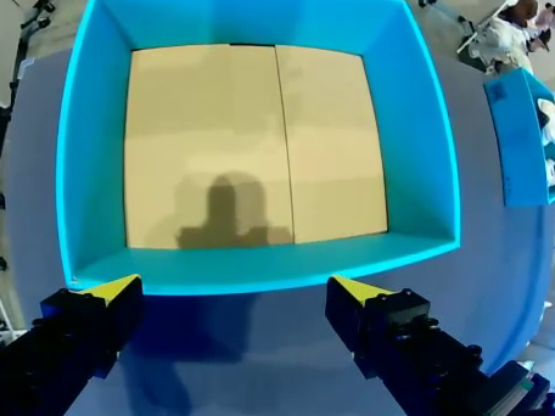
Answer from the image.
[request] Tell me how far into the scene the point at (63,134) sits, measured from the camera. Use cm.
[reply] 14.8
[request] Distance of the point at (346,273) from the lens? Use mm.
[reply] 196
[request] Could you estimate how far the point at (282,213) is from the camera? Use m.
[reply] 0.325
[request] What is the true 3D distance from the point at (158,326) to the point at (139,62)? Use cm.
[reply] 37.0
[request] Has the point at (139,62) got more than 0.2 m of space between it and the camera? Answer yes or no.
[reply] Yes
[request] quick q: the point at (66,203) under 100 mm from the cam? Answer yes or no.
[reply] No
